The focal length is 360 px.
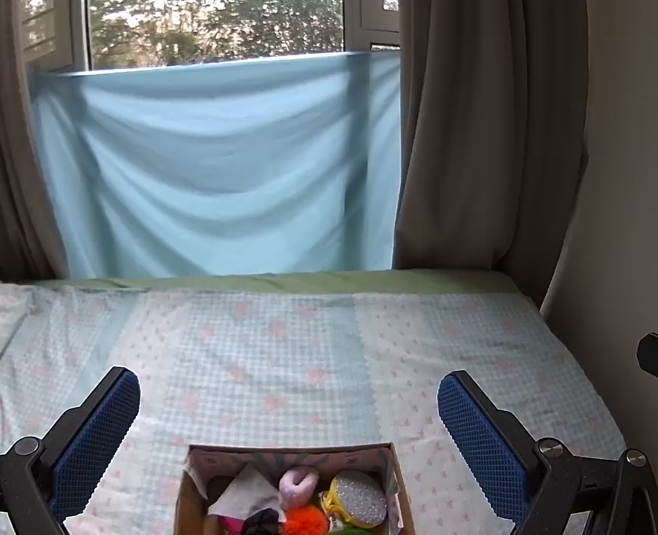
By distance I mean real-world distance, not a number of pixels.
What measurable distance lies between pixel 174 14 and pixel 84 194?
713 millimetres

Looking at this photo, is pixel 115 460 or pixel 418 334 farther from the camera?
pixel 418 334

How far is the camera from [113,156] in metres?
1.000

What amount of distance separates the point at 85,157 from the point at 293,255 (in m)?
0.838

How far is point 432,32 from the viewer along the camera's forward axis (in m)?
0.715

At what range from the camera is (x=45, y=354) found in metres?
0.691

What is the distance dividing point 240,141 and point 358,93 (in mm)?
393

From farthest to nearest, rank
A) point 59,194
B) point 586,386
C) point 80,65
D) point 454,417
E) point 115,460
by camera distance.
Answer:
1. point 59,194
2. point 80,65
3. point 586,386
4. point 115,460
5. point 454,417

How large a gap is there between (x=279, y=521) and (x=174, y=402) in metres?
0.348

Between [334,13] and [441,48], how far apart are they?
0.381 m

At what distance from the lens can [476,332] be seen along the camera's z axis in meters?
0.837

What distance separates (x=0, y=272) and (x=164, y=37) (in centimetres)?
106.6

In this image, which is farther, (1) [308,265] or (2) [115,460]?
(1) [308,265]

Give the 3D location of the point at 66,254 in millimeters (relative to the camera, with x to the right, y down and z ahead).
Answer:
(-956, -51, 1046)

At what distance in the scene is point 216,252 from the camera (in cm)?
123.1

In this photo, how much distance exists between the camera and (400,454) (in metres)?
0.576

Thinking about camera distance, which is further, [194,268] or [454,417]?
[194,268]

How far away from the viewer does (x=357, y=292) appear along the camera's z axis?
0.969 m

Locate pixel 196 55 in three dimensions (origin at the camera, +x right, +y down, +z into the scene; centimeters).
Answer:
(-39.0, -66.0, 90.4)

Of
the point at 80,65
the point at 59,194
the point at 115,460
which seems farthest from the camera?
the point at 59,194

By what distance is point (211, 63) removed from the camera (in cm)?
90.7

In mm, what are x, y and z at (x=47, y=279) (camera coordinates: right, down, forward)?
(-1029, 42, 1012)

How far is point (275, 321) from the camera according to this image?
86.3cm
